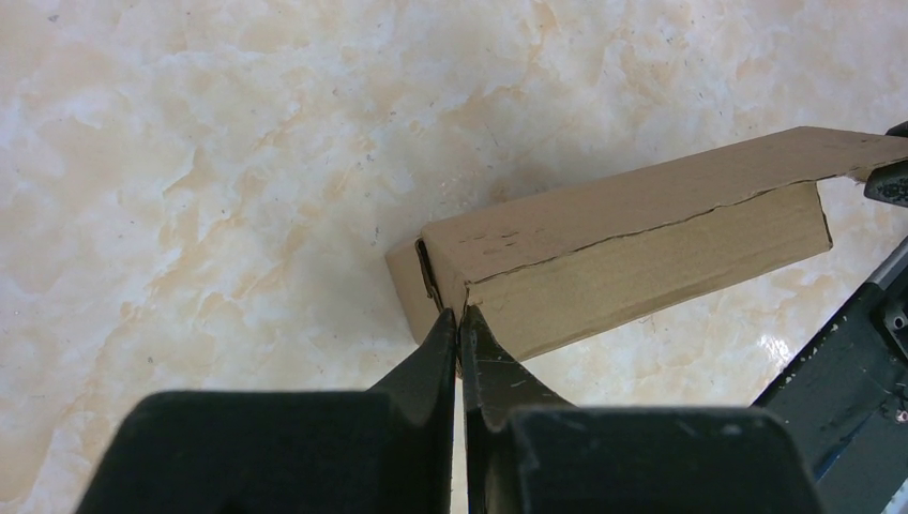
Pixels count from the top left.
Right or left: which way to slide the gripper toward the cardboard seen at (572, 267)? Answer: right
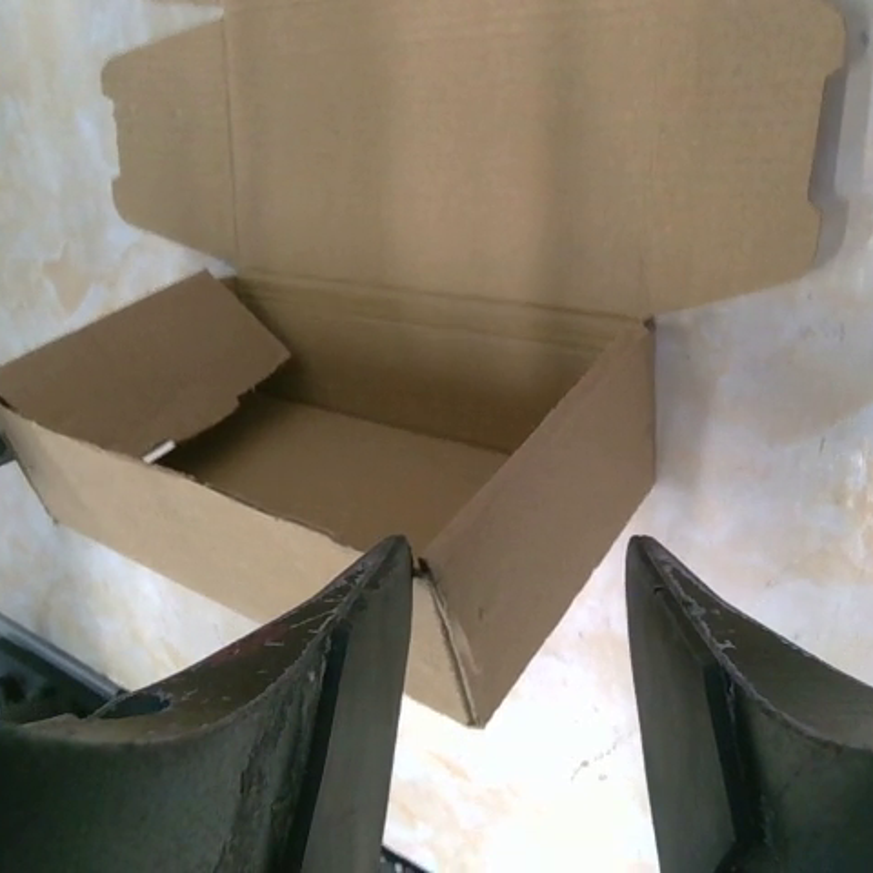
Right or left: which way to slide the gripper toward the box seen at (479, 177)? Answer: left
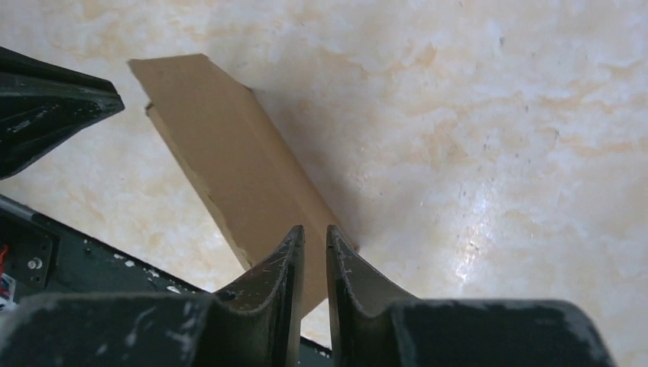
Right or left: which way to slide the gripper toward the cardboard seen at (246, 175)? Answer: left
